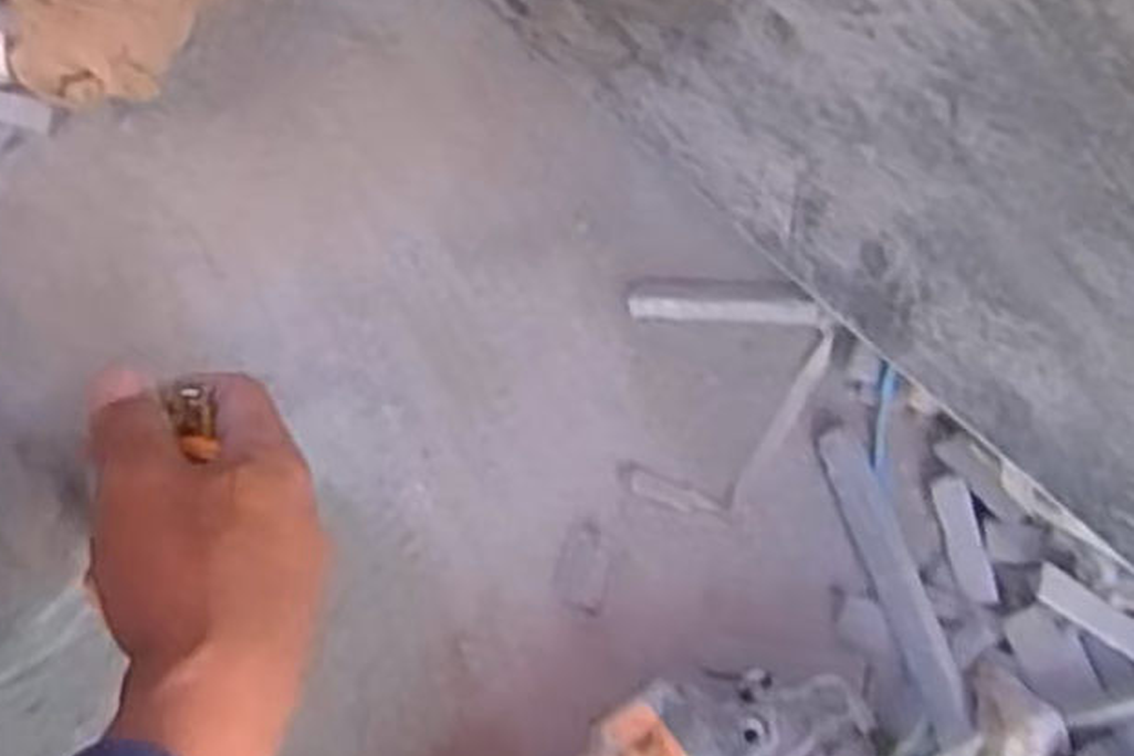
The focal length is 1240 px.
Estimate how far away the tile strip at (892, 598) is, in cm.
52.8
